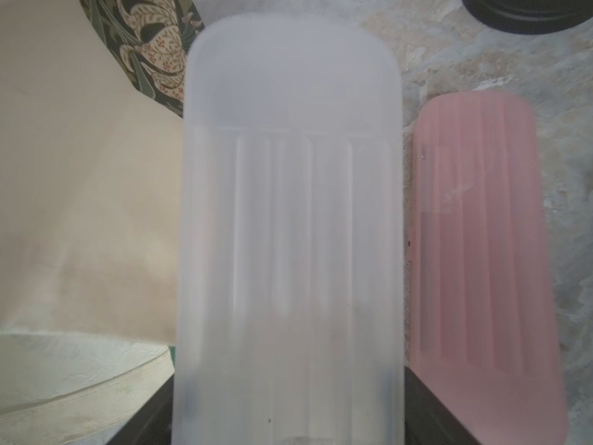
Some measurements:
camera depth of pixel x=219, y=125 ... 67 mm
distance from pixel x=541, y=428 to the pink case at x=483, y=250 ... 100 mm
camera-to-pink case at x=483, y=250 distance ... 169 mm
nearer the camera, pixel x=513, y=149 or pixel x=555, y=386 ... Pixel x=555, y=386
